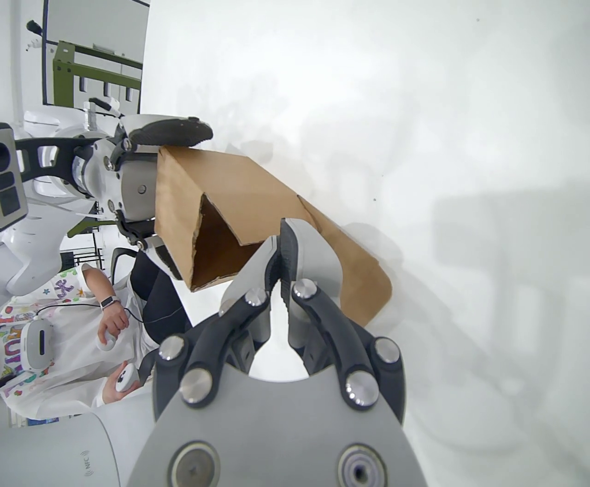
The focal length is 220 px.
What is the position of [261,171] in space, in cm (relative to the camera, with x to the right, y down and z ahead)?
(-2.2, -5.4, 19.7)

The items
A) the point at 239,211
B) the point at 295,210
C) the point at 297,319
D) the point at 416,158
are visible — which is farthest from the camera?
the point at 295,210

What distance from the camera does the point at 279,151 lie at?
0.191 meters

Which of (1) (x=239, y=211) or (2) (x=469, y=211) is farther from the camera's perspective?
(1) (x=239, y=211)

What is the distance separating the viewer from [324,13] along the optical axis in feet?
0.463

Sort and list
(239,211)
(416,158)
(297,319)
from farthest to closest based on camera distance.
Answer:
(239,211), (416,158), (297,319)

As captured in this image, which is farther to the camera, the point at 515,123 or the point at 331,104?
the point at 331,104

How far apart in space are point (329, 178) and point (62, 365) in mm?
1001

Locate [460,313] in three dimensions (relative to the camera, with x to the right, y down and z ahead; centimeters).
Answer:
(9.0, 4.2, 10.7)

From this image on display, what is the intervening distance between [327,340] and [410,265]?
0.263 ft

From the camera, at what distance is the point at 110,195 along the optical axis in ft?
0.669

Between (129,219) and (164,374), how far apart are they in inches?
7.60

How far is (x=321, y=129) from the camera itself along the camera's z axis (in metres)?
0.157

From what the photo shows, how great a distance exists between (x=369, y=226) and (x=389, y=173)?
34 mm

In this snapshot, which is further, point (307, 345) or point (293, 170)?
point (293, 170)

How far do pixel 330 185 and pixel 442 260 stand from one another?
0.275 ft

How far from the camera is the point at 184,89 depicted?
310 mm

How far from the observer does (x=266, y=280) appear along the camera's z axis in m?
0.099

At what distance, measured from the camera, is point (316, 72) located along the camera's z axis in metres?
0.153

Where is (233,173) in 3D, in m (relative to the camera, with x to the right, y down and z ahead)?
(-0.042, -0.046, 0.174)

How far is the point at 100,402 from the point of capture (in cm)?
66.5

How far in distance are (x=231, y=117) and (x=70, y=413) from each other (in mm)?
1046

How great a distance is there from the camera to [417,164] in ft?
0.375
